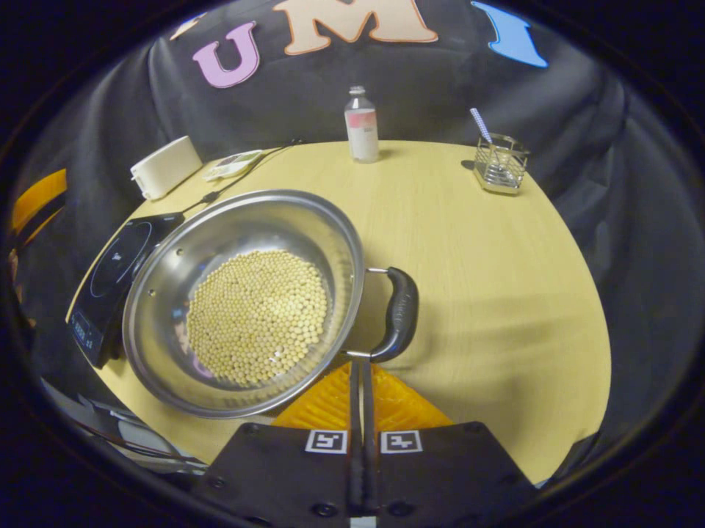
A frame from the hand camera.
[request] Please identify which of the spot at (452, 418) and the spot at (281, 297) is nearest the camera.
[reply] spot at (452, 418)
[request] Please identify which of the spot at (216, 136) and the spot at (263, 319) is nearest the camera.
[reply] spot at (263, 319)
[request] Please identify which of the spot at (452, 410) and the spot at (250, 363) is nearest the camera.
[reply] spot at (452, 410)
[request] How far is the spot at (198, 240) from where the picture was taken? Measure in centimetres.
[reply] 27.4
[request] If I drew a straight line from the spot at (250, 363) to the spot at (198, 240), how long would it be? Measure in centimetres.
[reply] 19.6
